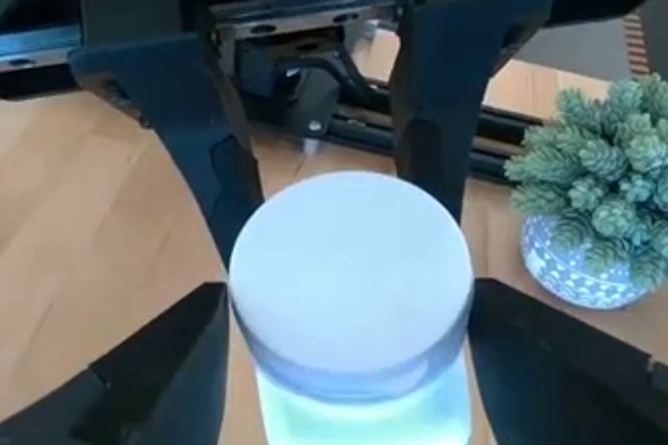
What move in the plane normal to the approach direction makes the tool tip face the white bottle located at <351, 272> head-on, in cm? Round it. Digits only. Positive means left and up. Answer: 0, 1
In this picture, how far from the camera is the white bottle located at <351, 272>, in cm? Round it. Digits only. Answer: 10
